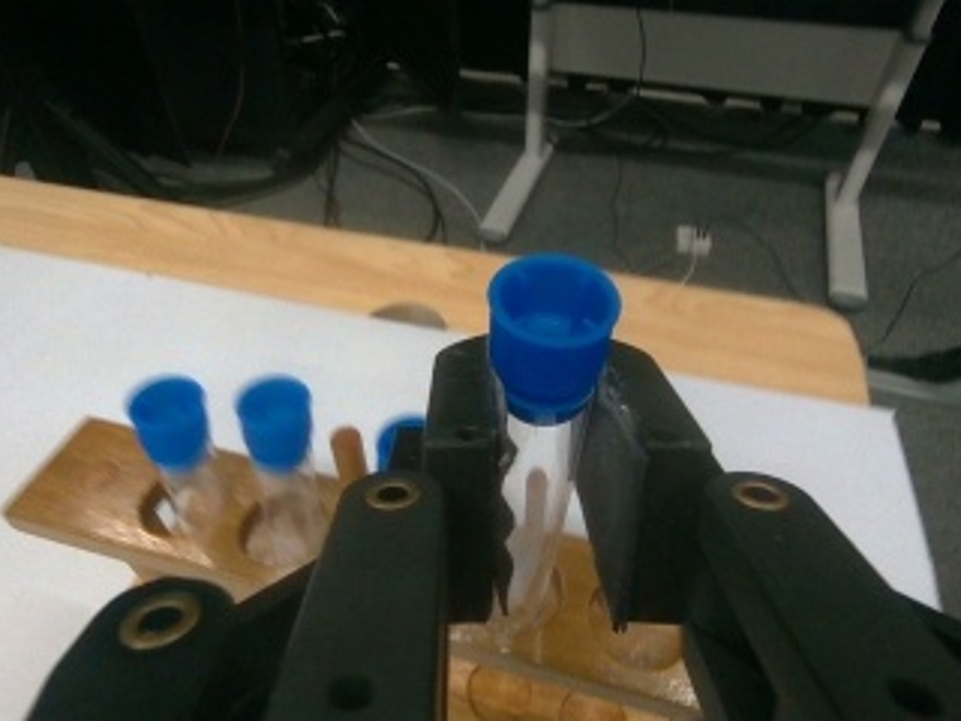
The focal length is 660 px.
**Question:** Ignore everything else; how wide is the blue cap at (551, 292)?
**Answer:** approximately 1.3 cm

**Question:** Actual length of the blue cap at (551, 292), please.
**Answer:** approximately 2.0 cm

